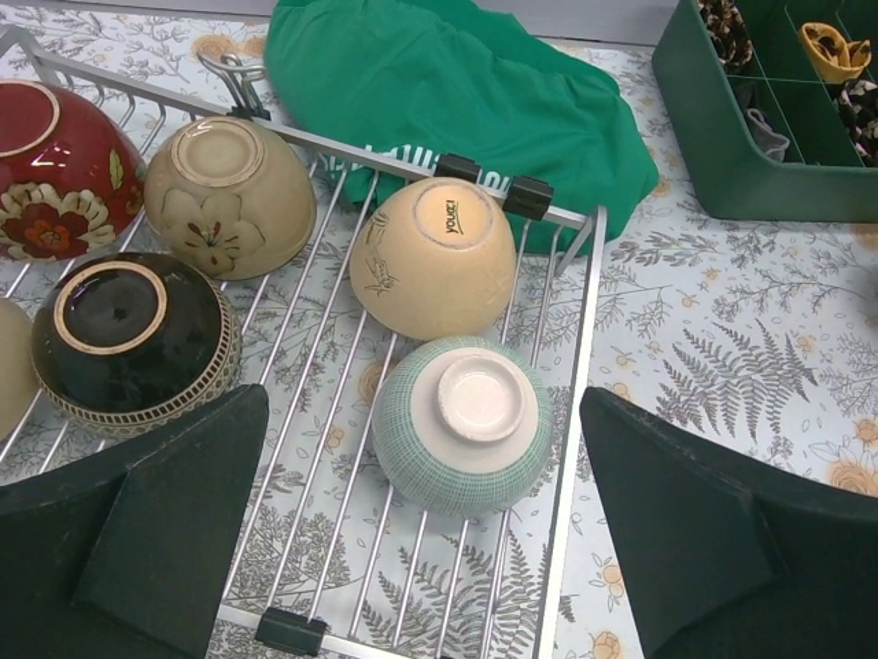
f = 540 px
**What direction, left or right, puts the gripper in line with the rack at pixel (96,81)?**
left

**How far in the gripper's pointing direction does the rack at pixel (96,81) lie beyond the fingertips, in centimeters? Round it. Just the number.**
29

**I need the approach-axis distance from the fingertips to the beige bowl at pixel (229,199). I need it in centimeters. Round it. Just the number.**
18

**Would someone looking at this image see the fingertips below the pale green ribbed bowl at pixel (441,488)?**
no

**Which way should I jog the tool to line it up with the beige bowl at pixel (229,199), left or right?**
left

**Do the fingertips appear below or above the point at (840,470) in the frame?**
above

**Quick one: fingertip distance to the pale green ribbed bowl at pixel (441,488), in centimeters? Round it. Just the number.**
15

